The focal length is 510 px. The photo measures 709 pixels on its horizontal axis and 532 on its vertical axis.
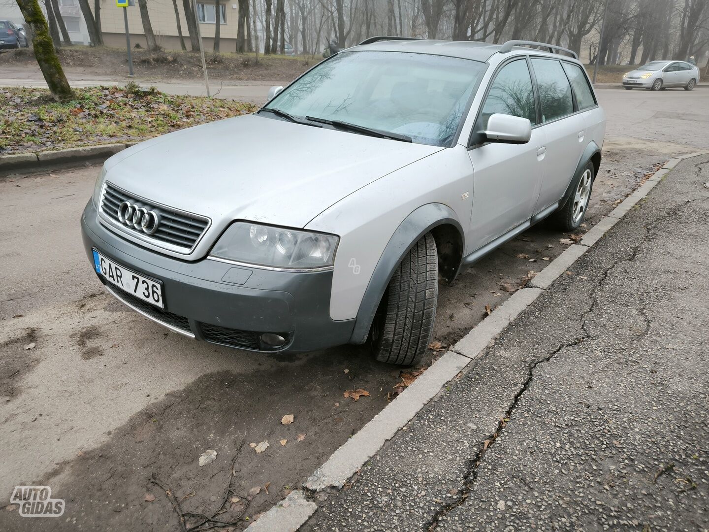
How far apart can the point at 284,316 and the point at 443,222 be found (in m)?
1.05

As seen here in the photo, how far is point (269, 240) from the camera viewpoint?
217 centimetres

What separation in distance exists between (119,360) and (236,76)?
21.0 metres

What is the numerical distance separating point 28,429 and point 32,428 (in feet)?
0.05

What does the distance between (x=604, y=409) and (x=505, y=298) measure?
1.37 meters

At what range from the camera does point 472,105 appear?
3072 millimetres

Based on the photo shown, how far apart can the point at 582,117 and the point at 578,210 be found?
2.98 feet

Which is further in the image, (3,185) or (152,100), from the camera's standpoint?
(152,100)

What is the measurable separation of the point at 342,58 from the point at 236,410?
2.68 meters

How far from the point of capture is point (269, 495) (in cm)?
207

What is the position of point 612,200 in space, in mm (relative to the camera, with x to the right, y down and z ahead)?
(3214, -818, 6402)

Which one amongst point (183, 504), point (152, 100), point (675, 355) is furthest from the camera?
point (152, 100)

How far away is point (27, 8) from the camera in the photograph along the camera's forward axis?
7848 millimetres

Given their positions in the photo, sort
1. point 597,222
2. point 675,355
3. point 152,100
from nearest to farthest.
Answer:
point 675,355 → point 597,222 → point 152,100

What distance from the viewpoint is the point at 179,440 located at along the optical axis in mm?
2320

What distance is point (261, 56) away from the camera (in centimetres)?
2659

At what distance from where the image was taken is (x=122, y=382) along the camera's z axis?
2.67 metres

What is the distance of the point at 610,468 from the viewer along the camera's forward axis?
2.18 meters

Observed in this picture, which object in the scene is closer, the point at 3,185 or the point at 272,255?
the point at 272,255

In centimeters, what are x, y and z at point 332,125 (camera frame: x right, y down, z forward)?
(-14, -86, 316)

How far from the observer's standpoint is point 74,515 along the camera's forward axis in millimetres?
1940

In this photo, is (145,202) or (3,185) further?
(3,185)

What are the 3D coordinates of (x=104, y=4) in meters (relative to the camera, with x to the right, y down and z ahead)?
(-16.70, -17.42, 34.31)
